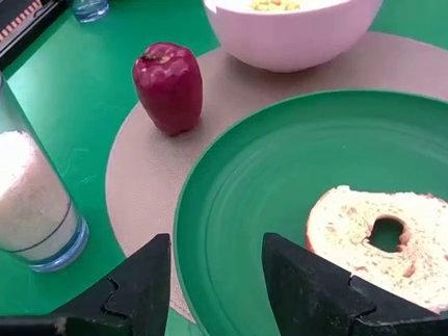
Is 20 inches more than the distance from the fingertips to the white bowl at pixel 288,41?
yep
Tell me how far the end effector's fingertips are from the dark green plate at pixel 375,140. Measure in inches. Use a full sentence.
The distance separating the dark green plate at pixel 375,140 from the fingertips is 8.9 inches.
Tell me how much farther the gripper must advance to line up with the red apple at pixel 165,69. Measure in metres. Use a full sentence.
The red apple at pixel 165,69 lies ahead of the gripper tips, along the gripper axis, by 0.208 metres.
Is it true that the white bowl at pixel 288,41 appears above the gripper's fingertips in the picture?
Yep.
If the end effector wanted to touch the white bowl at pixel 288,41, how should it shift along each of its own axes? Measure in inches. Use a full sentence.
In the end effector's own frame, reaching the white bowl at pixel 288,41 takes a move of 3.1 inches to the right, 3.1 inches up and 9.1 inches forward.
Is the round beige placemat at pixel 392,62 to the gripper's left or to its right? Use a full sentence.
The round beige placemat at pixel 392,62 lies to the gripper's right.
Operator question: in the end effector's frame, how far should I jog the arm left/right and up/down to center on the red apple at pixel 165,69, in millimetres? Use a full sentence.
The in-plane displacement from the gripper axis to the red apple at pixel 165,69 amounts to 28 millimetres to the left and 55 millimetres up.
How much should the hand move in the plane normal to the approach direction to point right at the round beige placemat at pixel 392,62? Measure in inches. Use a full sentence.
Aligning the claw with the round beige placemat at pixel 392,62 in the tool frame takes 8.2 inches to the right and 2.4 inches up.
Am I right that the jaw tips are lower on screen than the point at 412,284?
Nope.
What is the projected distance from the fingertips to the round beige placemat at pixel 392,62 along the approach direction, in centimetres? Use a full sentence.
Projected onto the approach axis, the distance from the fingertips to the round beige placemat at pixel 392,62 comes to 28.3 centimetres.
